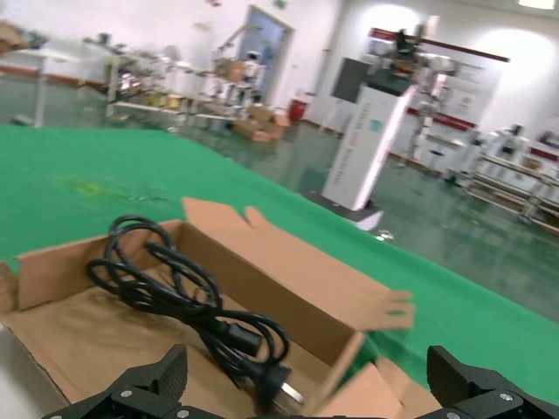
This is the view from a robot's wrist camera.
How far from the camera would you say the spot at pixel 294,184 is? approximately 3.6 m
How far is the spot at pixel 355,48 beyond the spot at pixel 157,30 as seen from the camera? approximately 1.5 m
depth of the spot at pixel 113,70 approximately 4.3 m
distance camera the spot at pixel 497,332 approximately 0.5 m
